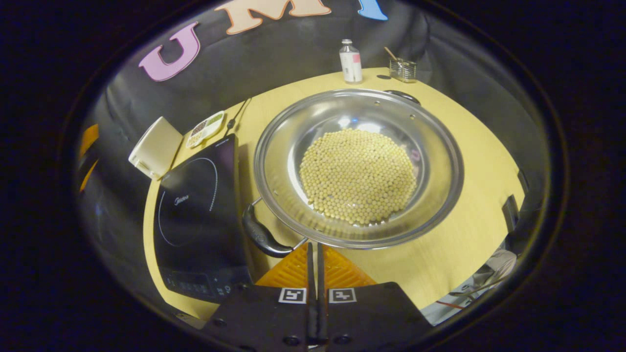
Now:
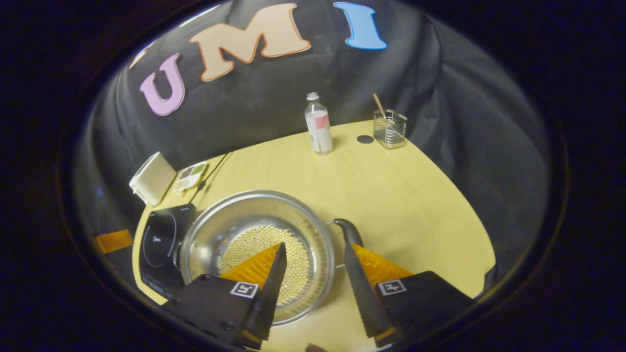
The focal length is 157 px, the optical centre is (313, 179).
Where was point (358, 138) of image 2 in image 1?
[377, 76]
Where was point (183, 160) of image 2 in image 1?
[188, 123]
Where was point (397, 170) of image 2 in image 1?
[420, 97]
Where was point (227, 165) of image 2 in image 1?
[252, 106]
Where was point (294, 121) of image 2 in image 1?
[316, 66]
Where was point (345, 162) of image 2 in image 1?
[378, 91]
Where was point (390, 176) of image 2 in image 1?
[417, 99]
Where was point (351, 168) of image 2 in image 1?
hidden
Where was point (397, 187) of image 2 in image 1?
[426, 106]
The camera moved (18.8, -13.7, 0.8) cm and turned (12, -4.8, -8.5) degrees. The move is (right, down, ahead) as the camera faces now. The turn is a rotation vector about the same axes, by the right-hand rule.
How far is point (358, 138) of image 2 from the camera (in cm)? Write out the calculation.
Same point in image 1: (377, 76)
Lens distortion: too large to triangulate
Depth by eye ~ 48.0 cm
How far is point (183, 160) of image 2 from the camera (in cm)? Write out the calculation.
Same point in image 1: (188, 123)
Lens distortion: too large to triangulate
Depth by eye ~ 53.6 cm
